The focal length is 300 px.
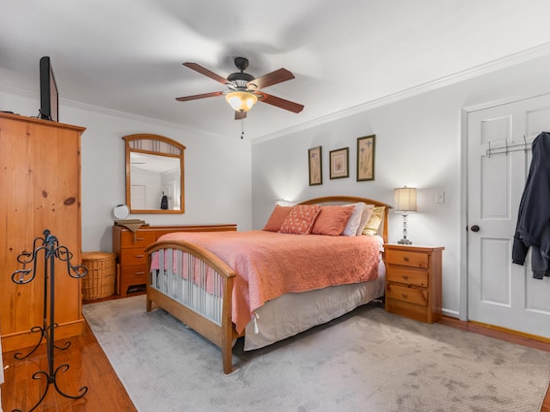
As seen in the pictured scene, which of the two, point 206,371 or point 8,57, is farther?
point 8,57

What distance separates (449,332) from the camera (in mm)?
2562

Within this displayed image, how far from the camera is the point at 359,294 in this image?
302cm

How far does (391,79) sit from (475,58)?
763mm

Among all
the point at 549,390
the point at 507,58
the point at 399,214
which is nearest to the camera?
the point at 549,390

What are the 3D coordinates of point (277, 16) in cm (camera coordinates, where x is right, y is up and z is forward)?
(2, 134, 212)

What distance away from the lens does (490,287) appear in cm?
273

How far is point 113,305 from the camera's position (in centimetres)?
342

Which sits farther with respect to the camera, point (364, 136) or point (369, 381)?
point (364, 136)

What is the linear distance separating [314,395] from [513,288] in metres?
2.13

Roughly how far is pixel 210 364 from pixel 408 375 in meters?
1.32

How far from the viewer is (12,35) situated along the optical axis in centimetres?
245

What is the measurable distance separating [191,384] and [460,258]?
266 cm

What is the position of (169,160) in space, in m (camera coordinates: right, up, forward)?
(-1.66, 0.72, 4.78)

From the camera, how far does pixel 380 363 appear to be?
2.04 metres

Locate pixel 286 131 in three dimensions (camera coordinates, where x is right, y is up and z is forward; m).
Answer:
(0.21, 1.26, 5.02)

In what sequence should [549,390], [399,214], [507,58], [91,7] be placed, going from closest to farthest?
[549,390]
[91,7]
[507,58]
[399,214]

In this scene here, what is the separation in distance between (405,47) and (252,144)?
3.69 m

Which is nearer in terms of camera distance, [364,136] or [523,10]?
[523,10]

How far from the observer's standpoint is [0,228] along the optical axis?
7.42ft

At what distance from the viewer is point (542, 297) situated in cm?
243

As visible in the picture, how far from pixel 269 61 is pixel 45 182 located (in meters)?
2.12

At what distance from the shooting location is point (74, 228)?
2.55 metres
